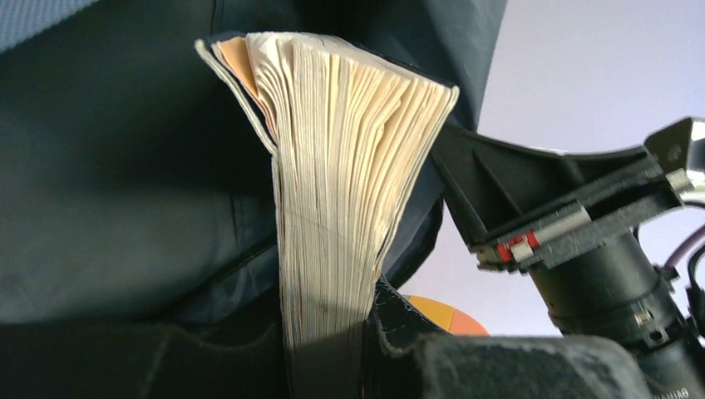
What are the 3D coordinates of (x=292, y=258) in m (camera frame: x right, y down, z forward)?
(-0.016, 0.013, 0.085)

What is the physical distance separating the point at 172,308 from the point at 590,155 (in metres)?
0.280

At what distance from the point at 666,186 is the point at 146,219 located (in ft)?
0.907

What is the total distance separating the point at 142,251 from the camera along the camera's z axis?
8.28 inches

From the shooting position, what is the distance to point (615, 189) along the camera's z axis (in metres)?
0.183

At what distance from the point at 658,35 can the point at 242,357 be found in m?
0.669

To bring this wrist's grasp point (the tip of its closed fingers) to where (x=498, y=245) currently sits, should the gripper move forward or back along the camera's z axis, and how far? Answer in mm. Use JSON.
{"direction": "forward", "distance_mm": 29}

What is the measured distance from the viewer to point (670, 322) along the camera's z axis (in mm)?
175

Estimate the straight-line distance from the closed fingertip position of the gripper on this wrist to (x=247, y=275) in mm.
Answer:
168

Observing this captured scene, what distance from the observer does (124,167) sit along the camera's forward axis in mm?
189

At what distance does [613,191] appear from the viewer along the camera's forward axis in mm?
183

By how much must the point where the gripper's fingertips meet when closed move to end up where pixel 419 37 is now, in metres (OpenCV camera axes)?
(0.042, -0.116, 0.047)

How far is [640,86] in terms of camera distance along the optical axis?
0.579m

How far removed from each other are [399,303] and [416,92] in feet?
0.172

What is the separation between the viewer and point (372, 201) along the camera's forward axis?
0.272ft

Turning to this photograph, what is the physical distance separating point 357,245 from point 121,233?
0.565ft

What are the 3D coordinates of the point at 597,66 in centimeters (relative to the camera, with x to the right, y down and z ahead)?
(39.0, -22.1, 57.4)

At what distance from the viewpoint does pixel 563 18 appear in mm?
512

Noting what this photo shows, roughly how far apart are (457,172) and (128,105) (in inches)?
7.05

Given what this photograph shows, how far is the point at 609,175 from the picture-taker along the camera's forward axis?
0.609ft

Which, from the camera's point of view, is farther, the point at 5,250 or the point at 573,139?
the point at 573,139

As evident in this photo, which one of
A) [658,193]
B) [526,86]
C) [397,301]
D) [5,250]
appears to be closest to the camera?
[397,301]

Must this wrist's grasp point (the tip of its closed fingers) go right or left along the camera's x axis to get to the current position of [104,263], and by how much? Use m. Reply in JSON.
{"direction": "left", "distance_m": 0.129}

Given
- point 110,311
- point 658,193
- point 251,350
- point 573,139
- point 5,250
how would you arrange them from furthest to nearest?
point 573,139 > point 110,311 > point 658,193 > point 5,250 > point 251,350

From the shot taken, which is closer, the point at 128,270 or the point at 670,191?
the point at 670,191

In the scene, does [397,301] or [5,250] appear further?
[5,250]

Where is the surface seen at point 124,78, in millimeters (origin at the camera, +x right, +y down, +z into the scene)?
(-113, -60, 171)
